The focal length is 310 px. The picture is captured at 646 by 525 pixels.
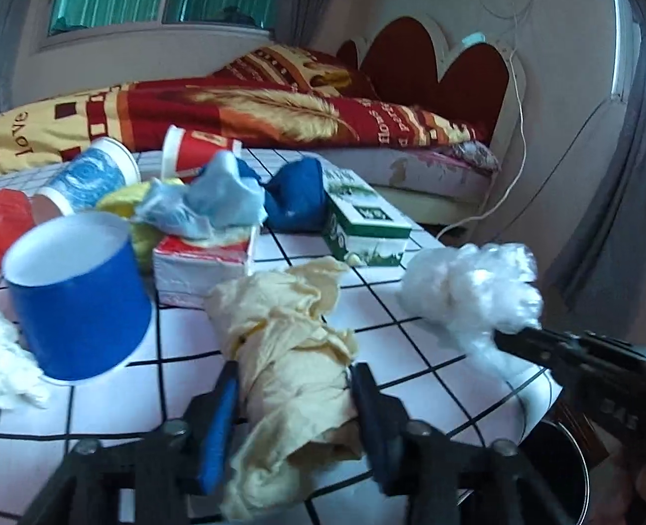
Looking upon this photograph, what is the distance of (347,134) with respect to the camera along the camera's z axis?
1.983ft

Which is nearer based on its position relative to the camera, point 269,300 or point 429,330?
point 269,300

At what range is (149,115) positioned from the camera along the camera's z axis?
0.422 metres

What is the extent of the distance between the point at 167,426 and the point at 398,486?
66 mm

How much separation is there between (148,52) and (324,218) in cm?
192.3

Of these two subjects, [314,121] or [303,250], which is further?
[314,121]

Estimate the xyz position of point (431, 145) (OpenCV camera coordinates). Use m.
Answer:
(0.293, -0.317, 0.739)

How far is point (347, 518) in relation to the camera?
8.2 centimetres

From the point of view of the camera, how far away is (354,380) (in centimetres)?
10.1

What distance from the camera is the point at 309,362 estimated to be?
0.335ft

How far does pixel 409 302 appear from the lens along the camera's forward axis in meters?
0.192

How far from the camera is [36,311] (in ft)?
0.265

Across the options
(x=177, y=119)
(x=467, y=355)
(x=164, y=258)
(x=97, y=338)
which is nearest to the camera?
(x=97, y=338)

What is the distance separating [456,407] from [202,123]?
0.534m

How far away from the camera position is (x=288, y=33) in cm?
154.9

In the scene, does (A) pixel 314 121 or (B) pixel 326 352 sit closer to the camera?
(B) pixel 326 352

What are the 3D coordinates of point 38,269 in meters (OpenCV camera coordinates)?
(-0.118, -0.001, 0.086)

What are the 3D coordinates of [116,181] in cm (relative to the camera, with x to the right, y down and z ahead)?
(-16.5, -7.1, 20.1)

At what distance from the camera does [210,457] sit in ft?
0.207

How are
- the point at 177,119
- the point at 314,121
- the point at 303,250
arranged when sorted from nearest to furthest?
the point at 303,250 → the point at 177,119 → the point at 314,121

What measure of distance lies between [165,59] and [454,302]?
2.011m

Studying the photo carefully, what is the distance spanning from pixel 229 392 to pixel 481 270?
14.2 cm

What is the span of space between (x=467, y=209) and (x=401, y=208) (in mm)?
304
